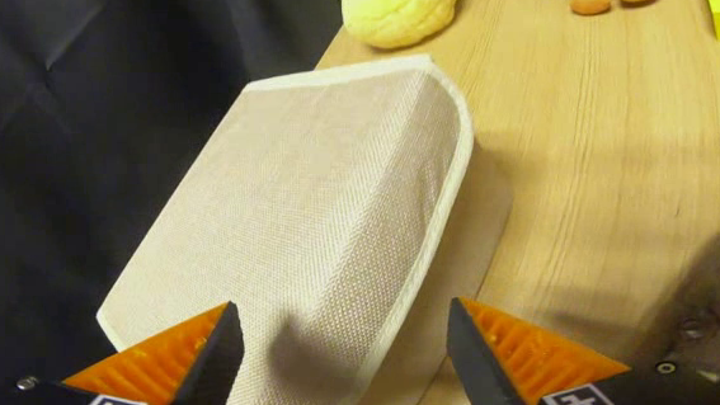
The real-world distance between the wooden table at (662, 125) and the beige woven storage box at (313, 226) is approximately 30 cm.
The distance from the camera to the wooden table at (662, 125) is 28 cm.
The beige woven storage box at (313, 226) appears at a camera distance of 19 cm.
